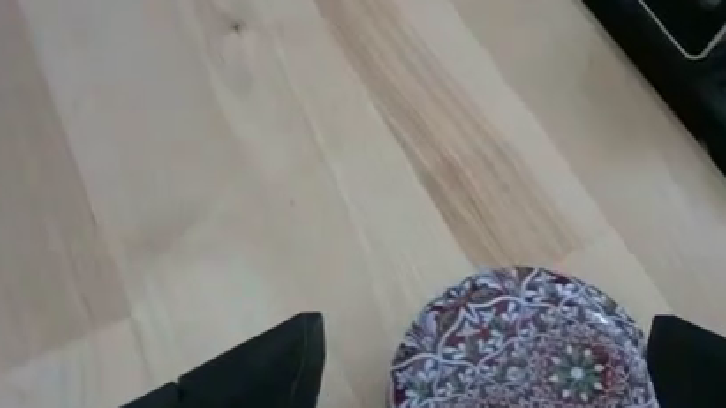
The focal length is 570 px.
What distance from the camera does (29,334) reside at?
0.17 metres

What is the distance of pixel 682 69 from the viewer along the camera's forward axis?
200mm

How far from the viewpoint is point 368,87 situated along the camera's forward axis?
8.05 inches

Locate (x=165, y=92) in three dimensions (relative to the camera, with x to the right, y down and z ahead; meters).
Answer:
(-0.066, -0.038, 0.206)

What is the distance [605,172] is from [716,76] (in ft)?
0.19

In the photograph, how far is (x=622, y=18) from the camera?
0.21 metres

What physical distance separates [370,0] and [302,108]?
0.06 m

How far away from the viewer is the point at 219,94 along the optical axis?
20.5 cm

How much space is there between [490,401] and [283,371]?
0.05 meters

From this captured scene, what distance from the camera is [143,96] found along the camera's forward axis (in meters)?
0.21

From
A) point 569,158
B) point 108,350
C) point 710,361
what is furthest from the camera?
point 569,158

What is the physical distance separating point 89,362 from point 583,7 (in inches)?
8.24

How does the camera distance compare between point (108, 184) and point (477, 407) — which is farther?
point (108, 184)

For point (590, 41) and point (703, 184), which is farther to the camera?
point (590, 41)

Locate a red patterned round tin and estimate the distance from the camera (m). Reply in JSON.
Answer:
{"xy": [529, 384], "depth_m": 0.117}

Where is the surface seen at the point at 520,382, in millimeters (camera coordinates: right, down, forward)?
(34, 38, 118)

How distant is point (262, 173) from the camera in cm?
19.0

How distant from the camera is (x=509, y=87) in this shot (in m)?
0.20
